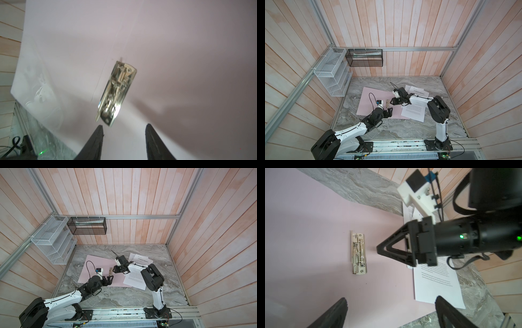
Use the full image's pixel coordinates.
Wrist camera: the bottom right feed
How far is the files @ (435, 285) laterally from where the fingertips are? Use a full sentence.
The lateral move that lines the hand up with the files @ (435, 285) is 145 millimetres right.
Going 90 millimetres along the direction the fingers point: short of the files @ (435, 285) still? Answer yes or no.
Yes.
